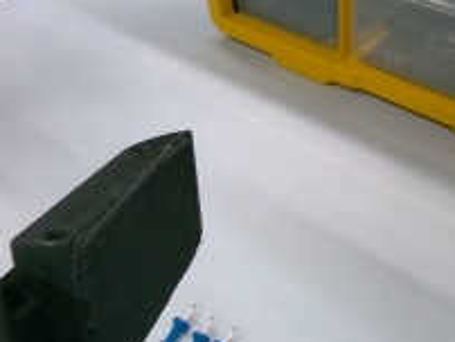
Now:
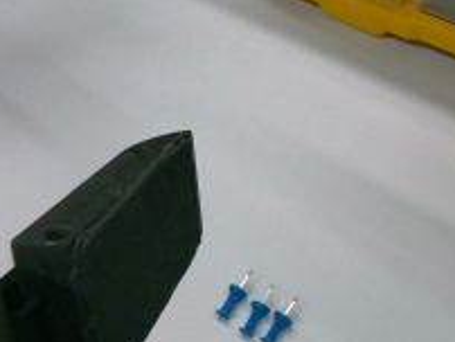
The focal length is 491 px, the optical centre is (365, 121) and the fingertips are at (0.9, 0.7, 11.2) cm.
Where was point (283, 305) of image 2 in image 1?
[222, 335]
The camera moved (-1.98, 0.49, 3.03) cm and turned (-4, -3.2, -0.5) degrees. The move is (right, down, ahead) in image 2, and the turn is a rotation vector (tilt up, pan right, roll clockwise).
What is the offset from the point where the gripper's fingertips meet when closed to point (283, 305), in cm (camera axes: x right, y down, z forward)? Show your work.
Same point in image 1: (222, 335)
Lens distortion: small
Without the rotation = (222, 335) rotated by (4, 3.2, 0.5) degrees = (253, 292)
Shift in x = 253 - 283 = -30 px
Pixels from centre = 253 - 365 = -112 px
Depth = (focal length · move right - pixels from centre · move ahead) / shift = (491 · (-1.98) - (-112) · 3.03) / (-30) = (-972.18 - (-339.36)) / (-30) = -632.82 / (-30) = 21.1 cm
Right of the camera = (x - centre x) · depth / focal length = (283 - 365) · 21.1 / 491 = -3.5 cm
Down from the camera = (y - centre y) · depth / focal length = (305 - 121) · 21.1 / 491 = 7.9 cm
Offset = (right, down, depth) - fingertips = (-3.5, 7.9, 21.1) - (0.9, 0.7, 11.2) = (-4.4, 7.2, 9.9) cm
Between the fingers? no
